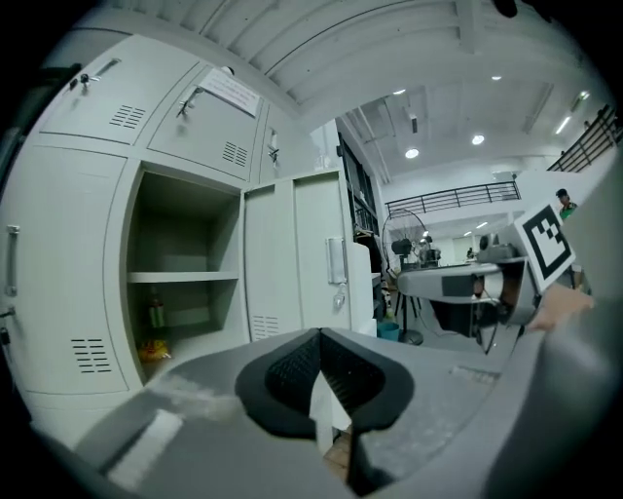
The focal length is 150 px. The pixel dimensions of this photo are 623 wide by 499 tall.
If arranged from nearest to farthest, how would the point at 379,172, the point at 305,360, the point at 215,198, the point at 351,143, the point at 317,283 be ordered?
the point at 305,360
the point at 317,283
the point at 215,198
the point at 351,143
the point at 379,172

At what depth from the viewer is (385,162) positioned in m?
4.910

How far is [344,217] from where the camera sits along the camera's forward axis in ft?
0.923

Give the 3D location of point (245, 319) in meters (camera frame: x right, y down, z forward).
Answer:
(-0.159, 0.157, 0.308)

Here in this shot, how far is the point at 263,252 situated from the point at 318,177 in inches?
8.25

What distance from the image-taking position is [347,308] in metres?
0.269

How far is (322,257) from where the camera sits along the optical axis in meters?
0.290

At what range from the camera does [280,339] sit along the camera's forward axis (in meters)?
0.087

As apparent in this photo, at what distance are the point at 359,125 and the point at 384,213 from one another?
3.137 meters

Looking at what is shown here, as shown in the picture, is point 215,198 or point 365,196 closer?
point 215,198

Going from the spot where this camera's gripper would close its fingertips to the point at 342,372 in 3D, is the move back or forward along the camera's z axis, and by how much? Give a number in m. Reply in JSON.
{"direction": "back", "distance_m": 0.034}

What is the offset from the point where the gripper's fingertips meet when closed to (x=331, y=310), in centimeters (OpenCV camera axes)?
(2.6, 6.2, 16.6)

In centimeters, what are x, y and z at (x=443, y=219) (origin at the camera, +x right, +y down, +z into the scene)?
(456.1, -113.6, 414.4)

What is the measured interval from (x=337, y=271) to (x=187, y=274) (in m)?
0.288

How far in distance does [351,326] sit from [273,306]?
17.3 centimetres

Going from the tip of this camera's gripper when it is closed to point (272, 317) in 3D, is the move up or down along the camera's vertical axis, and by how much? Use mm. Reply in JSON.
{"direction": "down", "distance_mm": 94}

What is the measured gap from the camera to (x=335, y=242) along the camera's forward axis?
0.934 feet

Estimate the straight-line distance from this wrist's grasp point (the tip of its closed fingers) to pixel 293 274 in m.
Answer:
0.193

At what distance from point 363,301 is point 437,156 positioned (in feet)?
21.109

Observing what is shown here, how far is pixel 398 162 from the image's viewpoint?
4782mm

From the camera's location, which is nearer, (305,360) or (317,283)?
(305,360)

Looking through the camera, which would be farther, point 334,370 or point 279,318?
point 279,318

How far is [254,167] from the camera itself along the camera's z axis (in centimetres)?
37.5

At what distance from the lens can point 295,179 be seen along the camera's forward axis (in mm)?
311

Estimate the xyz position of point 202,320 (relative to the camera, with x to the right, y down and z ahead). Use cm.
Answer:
(-47.9, 29.5, 51.2)

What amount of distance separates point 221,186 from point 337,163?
217.4 cm

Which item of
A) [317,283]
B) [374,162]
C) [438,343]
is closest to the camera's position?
[317,283]
